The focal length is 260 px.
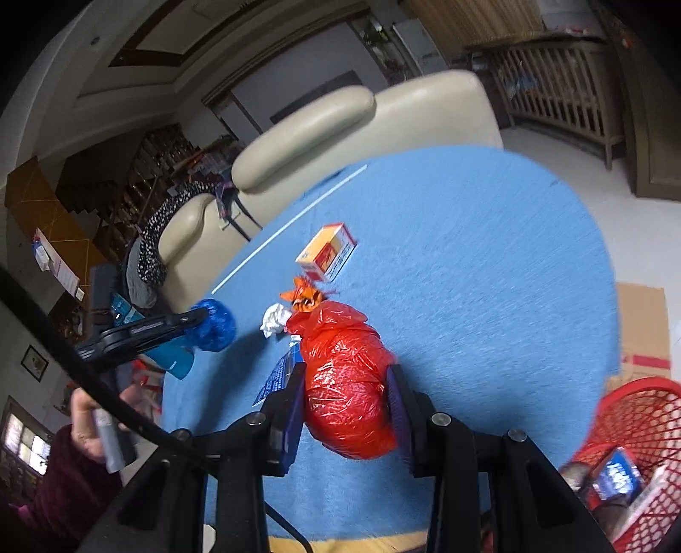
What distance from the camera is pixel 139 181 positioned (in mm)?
2469

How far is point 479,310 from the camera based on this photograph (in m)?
0.223

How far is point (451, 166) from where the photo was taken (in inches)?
17.24

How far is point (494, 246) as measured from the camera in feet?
0.850

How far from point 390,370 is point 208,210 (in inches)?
40.14

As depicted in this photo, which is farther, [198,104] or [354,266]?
[198,104]

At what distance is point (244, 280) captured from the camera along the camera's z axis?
0.587 m

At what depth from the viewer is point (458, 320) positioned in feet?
0.756

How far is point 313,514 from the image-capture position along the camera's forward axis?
0.171m

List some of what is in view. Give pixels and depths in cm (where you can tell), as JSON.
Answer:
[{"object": "blue bag", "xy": [214, 325], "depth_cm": 27.9}, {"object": "orange wrapper", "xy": [307, 295], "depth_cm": 35.4}, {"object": "blue packet", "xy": [277, 376], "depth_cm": 28.3}, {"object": "red mesh basket", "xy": [634, 443]}, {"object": "balled red plastic bag", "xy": [347, 383], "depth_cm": 11.1}, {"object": "white paper wad", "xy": [274, 319], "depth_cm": 33.0}]

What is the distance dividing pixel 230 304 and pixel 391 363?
0.502m

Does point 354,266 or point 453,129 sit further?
point 453,129

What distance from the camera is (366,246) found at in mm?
398

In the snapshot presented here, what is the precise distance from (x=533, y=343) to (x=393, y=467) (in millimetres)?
151

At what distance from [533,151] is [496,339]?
208.9 centimetres

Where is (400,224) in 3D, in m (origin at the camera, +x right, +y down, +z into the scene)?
(0.087, -0.117, 0.390)

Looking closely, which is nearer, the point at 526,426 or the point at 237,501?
the point at 237,501

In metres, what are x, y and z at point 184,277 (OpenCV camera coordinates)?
(-0.713, -0.101, 1.013)
